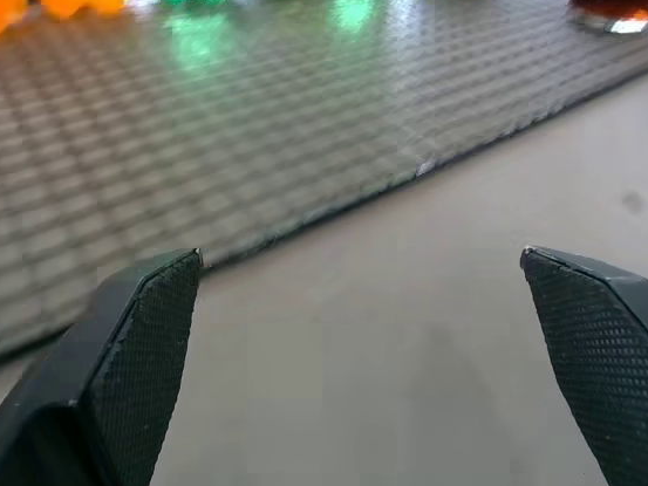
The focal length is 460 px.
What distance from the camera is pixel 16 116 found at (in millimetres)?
179

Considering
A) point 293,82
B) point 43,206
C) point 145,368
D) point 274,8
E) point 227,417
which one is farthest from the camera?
point 274,8

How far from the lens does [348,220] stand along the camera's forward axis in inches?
6.03

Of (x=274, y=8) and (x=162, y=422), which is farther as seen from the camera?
(x=274, y=8)

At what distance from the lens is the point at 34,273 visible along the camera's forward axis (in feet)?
0.408

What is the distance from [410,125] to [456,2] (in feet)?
0.602

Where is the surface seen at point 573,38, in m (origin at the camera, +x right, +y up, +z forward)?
(0.154, 0.126, 0.279)

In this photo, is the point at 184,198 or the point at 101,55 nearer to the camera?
the point at 184,198

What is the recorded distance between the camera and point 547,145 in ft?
0.622

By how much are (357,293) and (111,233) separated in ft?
0.247

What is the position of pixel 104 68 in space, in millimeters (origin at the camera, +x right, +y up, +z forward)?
(-102, 82, 212)

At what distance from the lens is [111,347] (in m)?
0.063

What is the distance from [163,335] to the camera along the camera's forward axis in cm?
7.9

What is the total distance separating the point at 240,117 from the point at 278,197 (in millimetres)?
53

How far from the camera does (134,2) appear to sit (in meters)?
0.277

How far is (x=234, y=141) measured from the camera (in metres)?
0.177

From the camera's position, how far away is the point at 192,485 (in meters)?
0.087

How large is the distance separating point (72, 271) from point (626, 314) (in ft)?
0.420

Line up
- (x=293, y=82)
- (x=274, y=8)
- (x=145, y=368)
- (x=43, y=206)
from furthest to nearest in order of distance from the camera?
(x=274, y=8), (x=293, y=82), (x=43, y=206), (x=145, y=368)

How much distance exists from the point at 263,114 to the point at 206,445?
0.137 metres

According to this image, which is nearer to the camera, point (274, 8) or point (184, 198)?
point (184, 198)

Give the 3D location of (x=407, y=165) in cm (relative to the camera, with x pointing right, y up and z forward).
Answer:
(3.1, 2.9, 17.2)

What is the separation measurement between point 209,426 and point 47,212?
91mm
